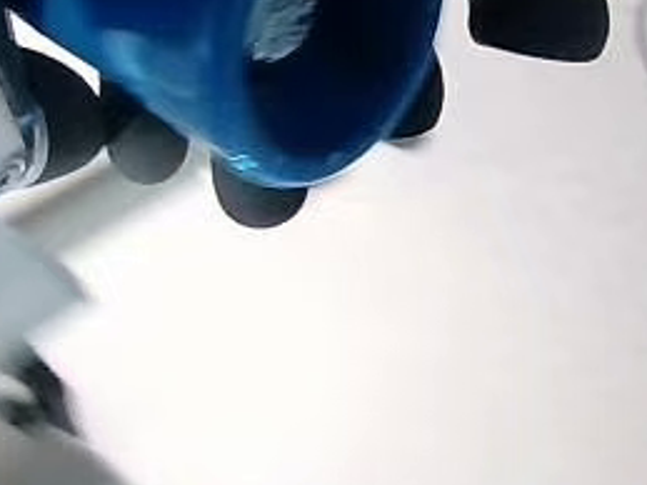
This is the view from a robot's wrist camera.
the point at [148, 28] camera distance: 7.9 cm
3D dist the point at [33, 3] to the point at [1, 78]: 0.9 cm
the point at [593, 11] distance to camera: 12.3 cm
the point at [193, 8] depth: 7.6 cm
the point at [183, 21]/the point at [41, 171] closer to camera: the point at [183, 21]
